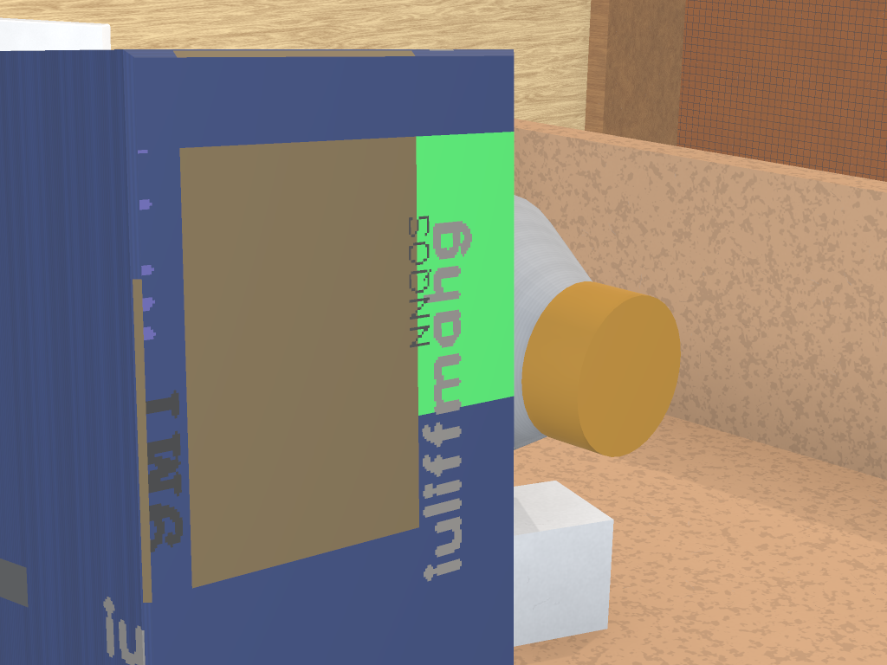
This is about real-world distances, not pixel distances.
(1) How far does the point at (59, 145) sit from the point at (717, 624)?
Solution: 214 mm
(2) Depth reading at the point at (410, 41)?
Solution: 3733 mm
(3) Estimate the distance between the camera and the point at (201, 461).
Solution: 186 mm
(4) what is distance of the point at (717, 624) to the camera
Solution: 358 mm
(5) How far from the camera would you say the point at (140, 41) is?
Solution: 3209 mm
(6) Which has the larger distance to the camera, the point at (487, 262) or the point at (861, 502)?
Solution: the point at (861, 502)
